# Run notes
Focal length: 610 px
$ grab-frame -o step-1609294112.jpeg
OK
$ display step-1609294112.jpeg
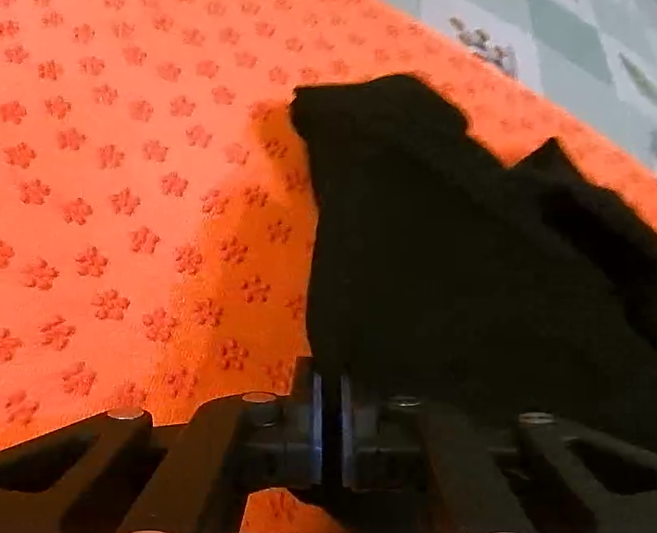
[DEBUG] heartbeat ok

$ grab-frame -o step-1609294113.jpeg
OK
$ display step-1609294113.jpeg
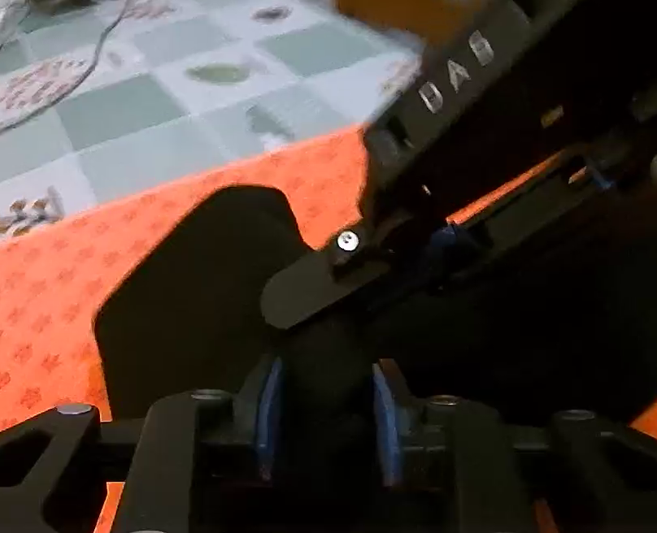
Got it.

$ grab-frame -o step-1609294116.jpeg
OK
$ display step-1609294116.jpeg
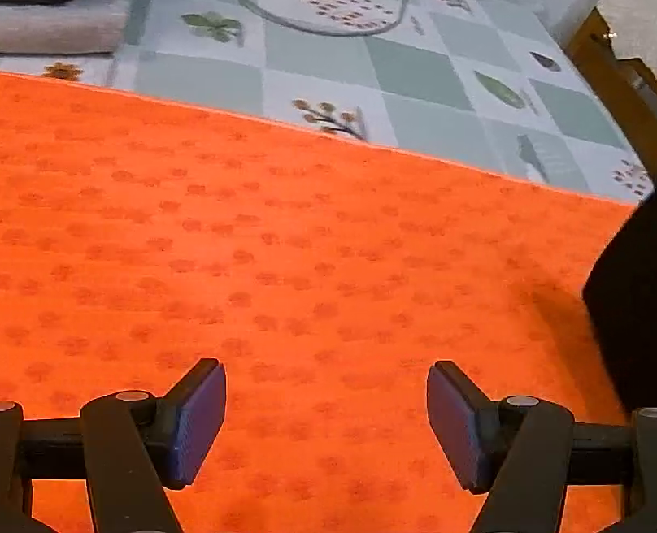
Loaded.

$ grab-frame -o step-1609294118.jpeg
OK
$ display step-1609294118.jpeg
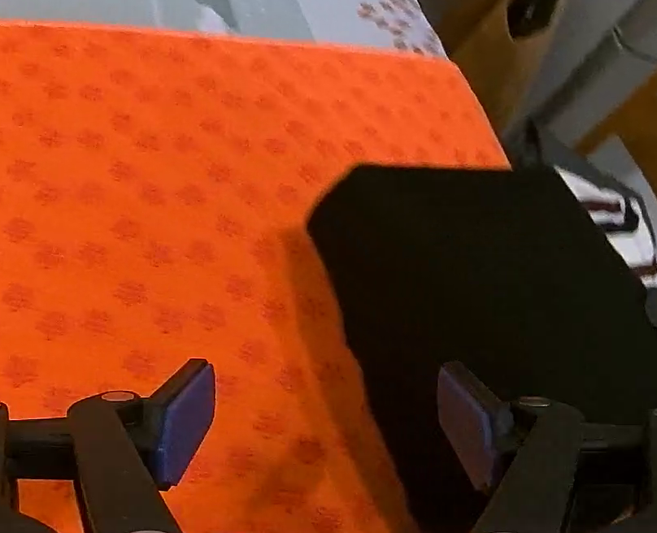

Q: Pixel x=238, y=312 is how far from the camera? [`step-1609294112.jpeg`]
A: I'd say 22.2 cm.
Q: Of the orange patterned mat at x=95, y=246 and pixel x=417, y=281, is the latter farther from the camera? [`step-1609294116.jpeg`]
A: Yes.
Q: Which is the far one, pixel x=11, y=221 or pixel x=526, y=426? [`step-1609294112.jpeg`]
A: Pixel x=11, y=221, by depth.
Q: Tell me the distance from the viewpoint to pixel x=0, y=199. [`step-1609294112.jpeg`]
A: Its depth is about 19.9 cm.
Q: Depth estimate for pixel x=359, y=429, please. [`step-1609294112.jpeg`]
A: I'd say 10.4 cm.
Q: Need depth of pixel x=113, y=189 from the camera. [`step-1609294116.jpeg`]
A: It's 33.1 cm away.
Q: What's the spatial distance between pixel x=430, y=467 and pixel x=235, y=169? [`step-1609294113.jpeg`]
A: Approximately 32.2 cm.
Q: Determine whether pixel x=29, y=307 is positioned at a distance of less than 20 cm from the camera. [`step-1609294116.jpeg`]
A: No.
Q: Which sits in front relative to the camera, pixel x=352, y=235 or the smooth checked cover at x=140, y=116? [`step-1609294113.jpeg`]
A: The closer one is pixel x=352, y=235.
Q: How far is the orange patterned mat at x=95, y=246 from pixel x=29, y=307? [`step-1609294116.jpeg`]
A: My estimate is 5.2 cm.
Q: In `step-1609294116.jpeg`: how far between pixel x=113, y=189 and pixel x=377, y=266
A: My estimate is 15.9 cm.
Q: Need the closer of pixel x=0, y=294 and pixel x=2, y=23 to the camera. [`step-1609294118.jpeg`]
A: Pixel x=0, y=294, by the look of it.
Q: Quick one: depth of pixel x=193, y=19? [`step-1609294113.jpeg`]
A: 60.4 cm.
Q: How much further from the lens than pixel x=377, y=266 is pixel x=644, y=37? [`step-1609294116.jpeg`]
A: Looks like 67.4 cm.
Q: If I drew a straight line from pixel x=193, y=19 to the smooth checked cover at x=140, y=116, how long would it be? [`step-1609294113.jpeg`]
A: approx 21.2 cm
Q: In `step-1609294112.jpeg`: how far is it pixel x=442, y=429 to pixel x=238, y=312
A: Just about 13.7 cm.
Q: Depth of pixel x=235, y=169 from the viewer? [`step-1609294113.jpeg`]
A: I'd estimate 39.1 cm.
